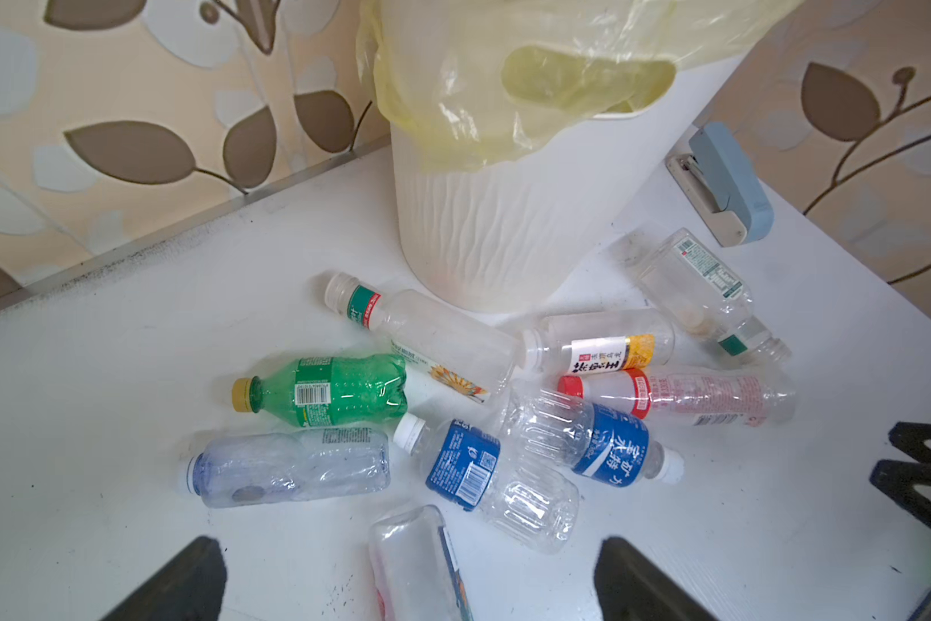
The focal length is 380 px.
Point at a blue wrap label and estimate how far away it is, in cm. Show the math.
Position in the image: (464, 467)
Endpoints: (439, 454), (490, 477)
Span in pixels = sqrt((490 - 439)**2 + (477 - 454)**2) = 56 px
Actual span ~ 4.4 cm
Distance from the camera = focal length * actual span / span in pixels = 380 * 4.4 / 56 = 29.9 cm
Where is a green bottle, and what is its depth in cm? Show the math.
Position in the image: (323, 391)
Endpoints: (232, 395), (403, 387)
Span in pixels = sqrt((403 - 232)**2 + (395 - 387)**2) = 171 px
Actual span ~ 15.7 cm
Distance from the camera = focal length * actual span / span in pixels = 380 * 15.7 / 171 = 34.9 cm
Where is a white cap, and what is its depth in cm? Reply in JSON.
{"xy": [407, 434], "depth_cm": 34.0}
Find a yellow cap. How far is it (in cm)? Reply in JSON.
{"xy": [243, 383], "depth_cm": 35.3}
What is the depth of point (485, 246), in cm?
33.2
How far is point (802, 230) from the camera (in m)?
0.506
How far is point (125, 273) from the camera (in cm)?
44.6
